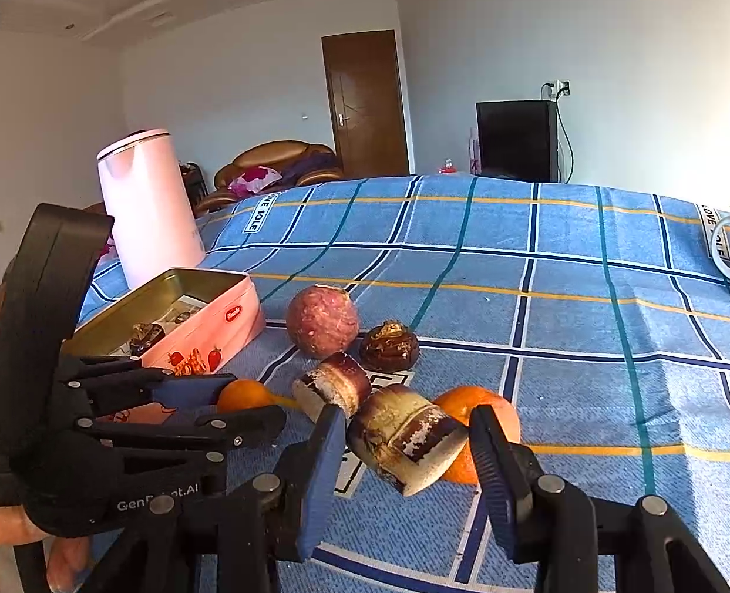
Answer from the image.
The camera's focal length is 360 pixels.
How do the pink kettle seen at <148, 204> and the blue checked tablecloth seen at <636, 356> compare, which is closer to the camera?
blue checked tablecloth

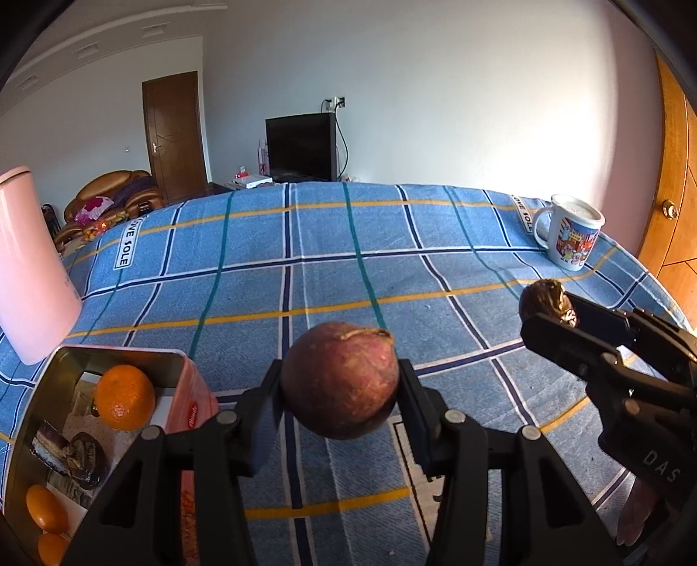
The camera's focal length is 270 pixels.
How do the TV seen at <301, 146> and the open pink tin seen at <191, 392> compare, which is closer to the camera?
open pink tin

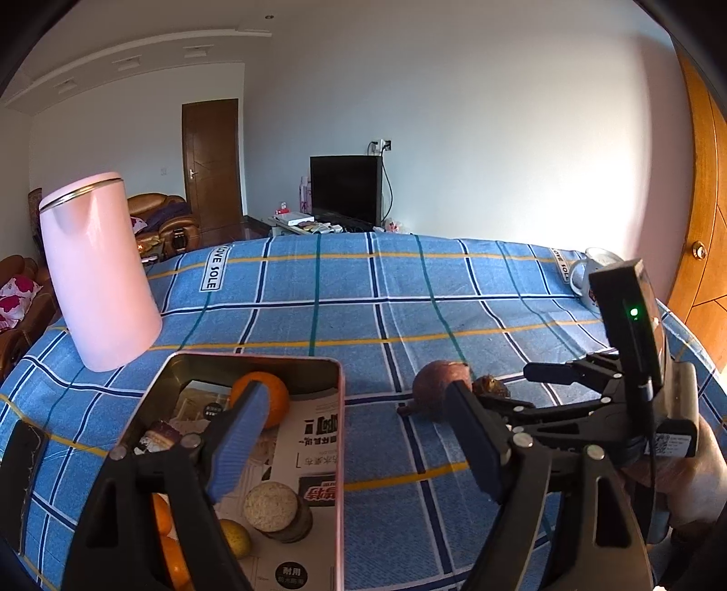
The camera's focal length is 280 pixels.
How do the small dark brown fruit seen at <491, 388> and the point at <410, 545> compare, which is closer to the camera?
point at <410, 545>

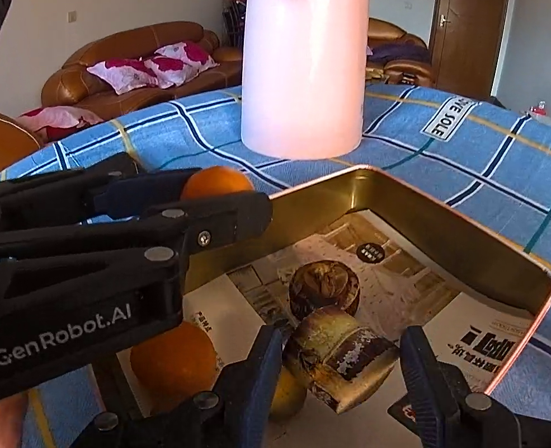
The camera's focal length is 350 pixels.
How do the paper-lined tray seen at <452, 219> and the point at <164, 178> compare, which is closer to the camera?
point at <164, 178>

